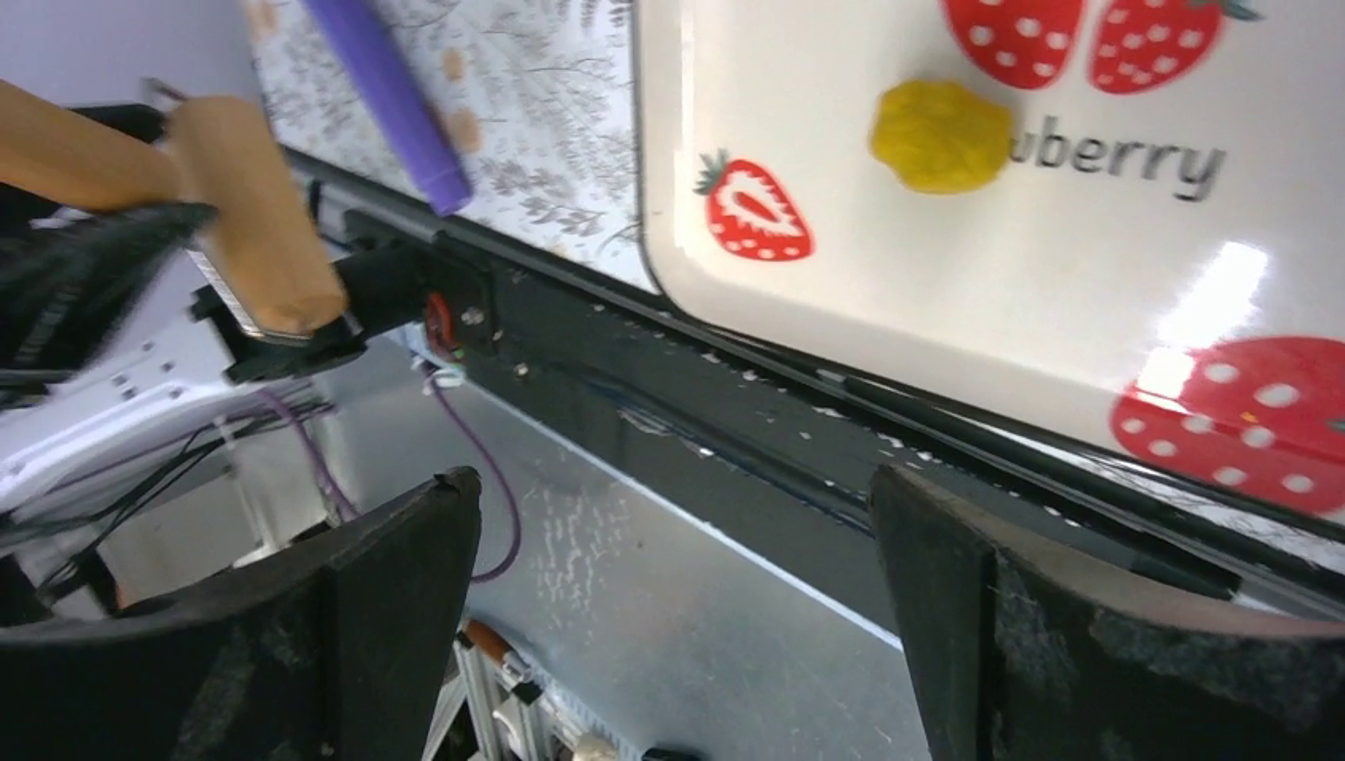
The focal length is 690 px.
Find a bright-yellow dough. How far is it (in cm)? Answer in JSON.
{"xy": [941, 138], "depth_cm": 23.1}
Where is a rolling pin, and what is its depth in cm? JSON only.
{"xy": [264, 244], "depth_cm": 26.4}
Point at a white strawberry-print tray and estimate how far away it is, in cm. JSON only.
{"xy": [1099, 297], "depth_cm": 24.4}
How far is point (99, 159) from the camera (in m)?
0.206
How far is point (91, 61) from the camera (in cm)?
57.6
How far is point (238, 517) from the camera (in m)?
0.938
